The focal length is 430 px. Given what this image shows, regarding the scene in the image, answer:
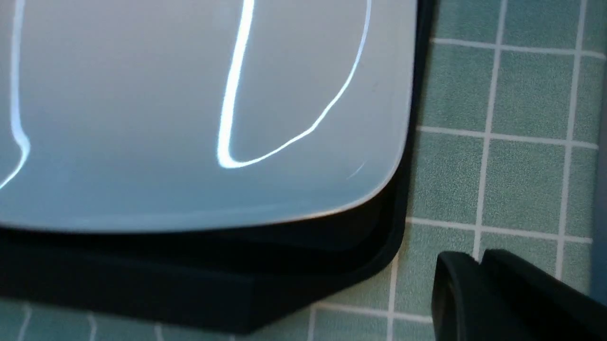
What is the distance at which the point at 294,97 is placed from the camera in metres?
0.231

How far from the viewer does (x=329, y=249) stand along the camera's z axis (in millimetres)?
227

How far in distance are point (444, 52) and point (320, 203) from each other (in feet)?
0.349

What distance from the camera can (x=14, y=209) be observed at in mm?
225

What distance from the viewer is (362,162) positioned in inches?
8.77

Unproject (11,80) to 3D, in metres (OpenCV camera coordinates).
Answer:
(-0.165, -0.054, 0.242)

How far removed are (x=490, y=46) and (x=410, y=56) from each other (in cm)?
4.4

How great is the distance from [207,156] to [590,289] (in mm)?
207

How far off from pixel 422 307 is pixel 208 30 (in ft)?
0.617

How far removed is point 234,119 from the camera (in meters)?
0.233

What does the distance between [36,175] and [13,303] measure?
0.241ft

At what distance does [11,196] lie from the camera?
0.228m

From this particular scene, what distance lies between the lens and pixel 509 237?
0.218 metres

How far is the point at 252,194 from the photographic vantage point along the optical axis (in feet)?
0.740

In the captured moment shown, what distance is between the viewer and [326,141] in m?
0.227

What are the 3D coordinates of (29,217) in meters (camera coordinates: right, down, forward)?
(-0.143, 0.022, 0.222)

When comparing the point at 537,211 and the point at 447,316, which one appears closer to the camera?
the point at 447,316

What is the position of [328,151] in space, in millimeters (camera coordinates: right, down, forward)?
(12, -13, 226)

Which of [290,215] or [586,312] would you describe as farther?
[290,215]

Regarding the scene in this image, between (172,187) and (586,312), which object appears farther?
(172,187)

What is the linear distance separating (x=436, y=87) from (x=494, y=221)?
3.00 inches
